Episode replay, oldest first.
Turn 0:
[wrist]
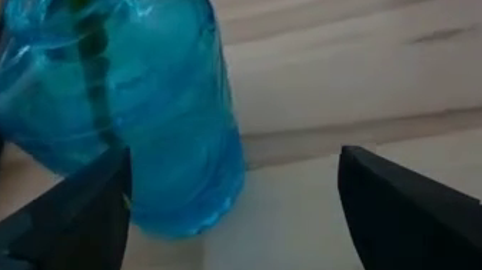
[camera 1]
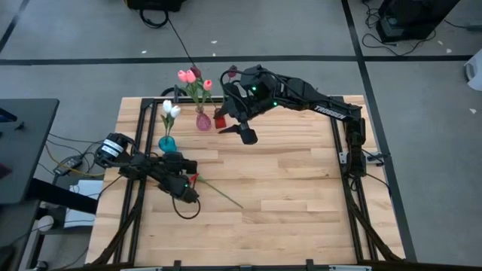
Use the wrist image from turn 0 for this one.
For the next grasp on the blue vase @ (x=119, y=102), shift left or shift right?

left

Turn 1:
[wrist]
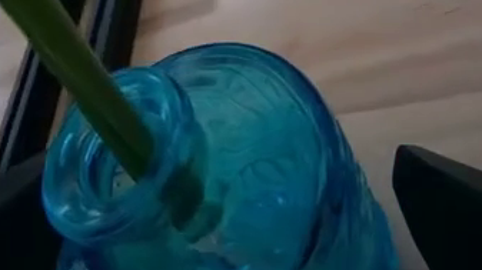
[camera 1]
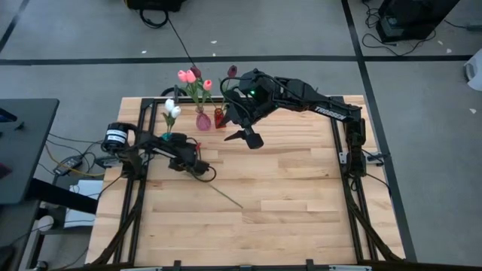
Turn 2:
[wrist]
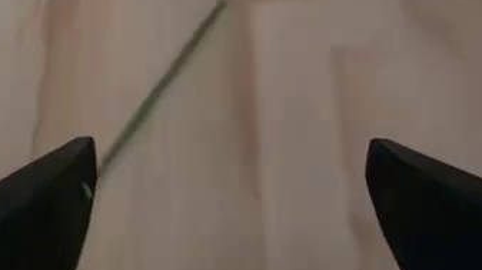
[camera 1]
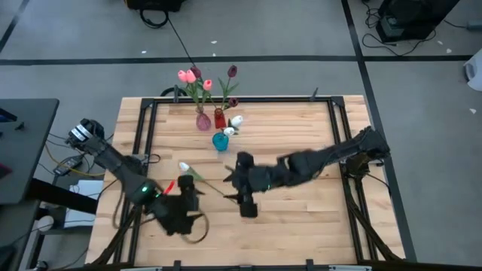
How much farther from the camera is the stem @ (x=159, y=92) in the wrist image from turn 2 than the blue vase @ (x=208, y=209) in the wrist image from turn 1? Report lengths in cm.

20.1

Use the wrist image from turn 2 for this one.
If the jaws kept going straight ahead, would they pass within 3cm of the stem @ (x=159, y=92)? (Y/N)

N.

